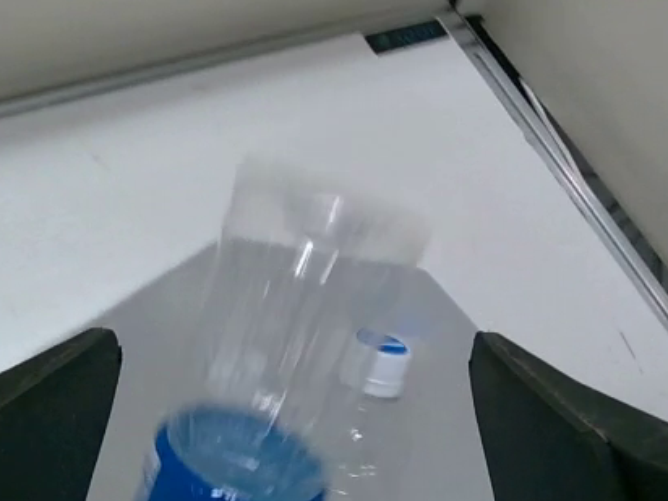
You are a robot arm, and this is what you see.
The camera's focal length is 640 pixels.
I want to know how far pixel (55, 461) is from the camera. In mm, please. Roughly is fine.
The z-distance from the camera to pixel (55, 461) is 113 millimetres.
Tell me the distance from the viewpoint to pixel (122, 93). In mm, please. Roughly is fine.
As far as I can tell, pixel (122, 93) is 615 millimetres from the camera.
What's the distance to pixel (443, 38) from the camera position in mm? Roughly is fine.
Pixel (443, 38) is at a depth of 775 millimetres.
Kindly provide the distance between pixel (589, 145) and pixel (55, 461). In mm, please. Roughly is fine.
The direct distance between pixel (589, 145) and pixel (55, 461) works out to 793 millimetres.
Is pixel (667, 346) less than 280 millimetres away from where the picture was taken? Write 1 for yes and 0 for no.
0
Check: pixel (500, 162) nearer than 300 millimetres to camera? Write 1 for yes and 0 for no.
0
